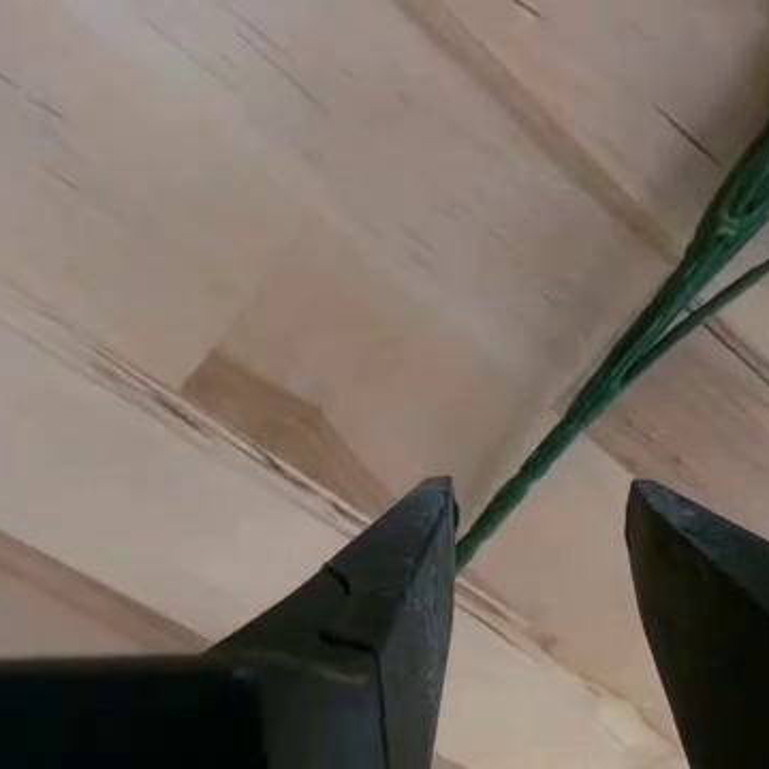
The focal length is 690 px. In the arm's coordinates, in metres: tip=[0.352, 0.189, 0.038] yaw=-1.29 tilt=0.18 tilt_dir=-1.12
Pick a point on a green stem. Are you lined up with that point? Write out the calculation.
Green stem: pixel (579, 417)
Spot straight below the gripper: (497, 402)
Offset right in the image ≈ 0.018 m
Offset up in the image ≈ -0.003 m
Image right, in the arm's axes = (cos(yaw), sin(yaw)) = (cos(-1.29), sin(-1.29)) = (0.277, -0.961)
Image up, in the arm's axes = (-sin(yaw), cos(yaw)) = (0.961, 0.277)
Move = offset right × image right + offset up × image up = 0.018 × (0.277, -0.961) + (-0.003) × (0.961, 0.277) = (0.002, -0.018) m
New position = tip + move = (0.352, 0.189) + (0.002, -0.018) = (0.354, 0.171) m
Length of the move = √(0.002² + (-0.018)²) = 0.018 m
Lined up (within 0.02 m)? 0.018 < 0.02, so yes
